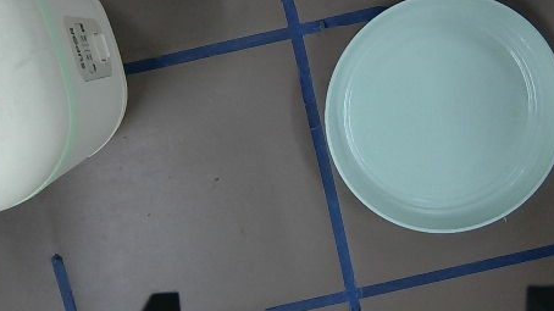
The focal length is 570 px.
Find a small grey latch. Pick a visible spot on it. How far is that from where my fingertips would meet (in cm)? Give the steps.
Where the fingertips would meet: at (349, 300), depth ~ 16.0 cm
Small grey latch: at (89, 48), depth ~ 38.7 cm
Forward = object depth - fingertip depth = 38.7 - 16.0 = 22.7 cm
Right of the fingertips ~ -16.0 cm
Down from the fingertips ~ -9.1 cm
Straight-line distance = sqrt(forward**2 + right**2 + down**2) = sqrt(22.7**2 + (-16.0)**2 + (-9.1)**2) = 29.2 cm
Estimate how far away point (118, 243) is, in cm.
50.3
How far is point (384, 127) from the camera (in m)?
0.49
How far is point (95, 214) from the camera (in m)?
0.50
